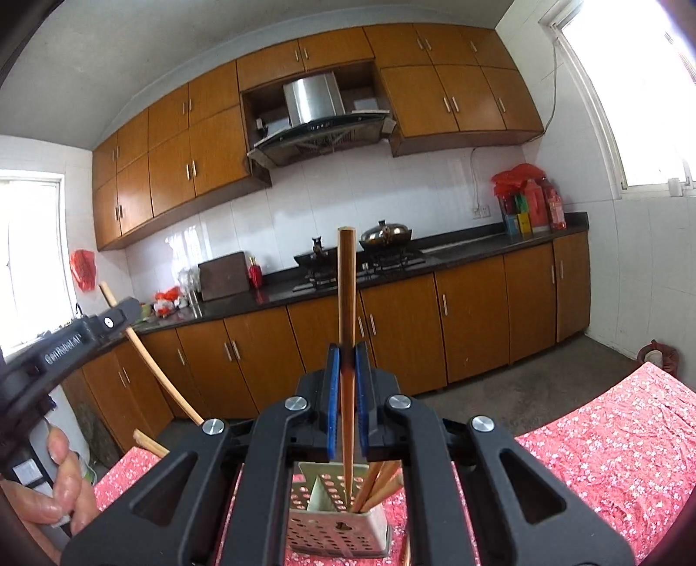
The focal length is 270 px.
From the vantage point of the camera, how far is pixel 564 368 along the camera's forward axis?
117.4 cm

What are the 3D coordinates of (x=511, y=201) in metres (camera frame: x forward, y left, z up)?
(1.652, -1.211, 0.597)

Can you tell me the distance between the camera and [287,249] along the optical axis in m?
1.898

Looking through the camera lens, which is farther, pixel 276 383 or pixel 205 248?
pixel 205 248

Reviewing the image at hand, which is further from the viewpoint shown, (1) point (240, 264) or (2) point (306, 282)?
(1) point (240, 264)

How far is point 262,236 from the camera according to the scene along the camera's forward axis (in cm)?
189.1

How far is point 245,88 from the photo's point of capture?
4.431ft

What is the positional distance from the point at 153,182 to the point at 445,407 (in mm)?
2409

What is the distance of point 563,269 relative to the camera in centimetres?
126.8

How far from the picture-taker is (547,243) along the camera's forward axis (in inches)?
49.29

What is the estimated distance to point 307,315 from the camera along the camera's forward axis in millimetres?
1364

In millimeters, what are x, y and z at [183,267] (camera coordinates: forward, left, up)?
(1871, 1316, 119)

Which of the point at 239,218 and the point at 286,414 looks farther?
the point at 239,218

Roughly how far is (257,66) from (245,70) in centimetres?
8.8

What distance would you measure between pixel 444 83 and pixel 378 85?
1.503ft

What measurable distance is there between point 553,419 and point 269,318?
5.077ft

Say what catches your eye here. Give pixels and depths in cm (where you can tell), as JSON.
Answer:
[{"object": "hood", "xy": [311, 105], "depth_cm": 142.4}, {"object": "wall tiles", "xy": [435, 196], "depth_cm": 180.5}, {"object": "cabinets", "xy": [392, 331], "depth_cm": 136.7}, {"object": "bench", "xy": [609, 449]}, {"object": "holder", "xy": [339, 527]}]

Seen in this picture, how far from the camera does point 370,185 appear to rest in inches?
71.39
